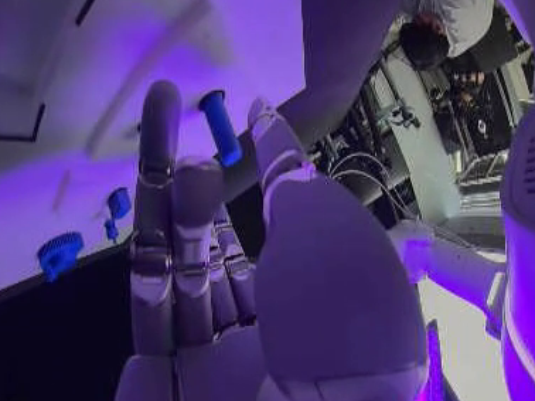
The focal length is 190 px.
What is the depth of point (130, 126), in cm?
9.8
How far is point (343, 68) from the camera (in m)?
0.218
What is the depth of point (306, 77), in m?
0.194
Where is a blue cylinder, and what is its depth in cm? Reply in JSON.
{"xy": [211, 105], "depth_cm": 12.3}
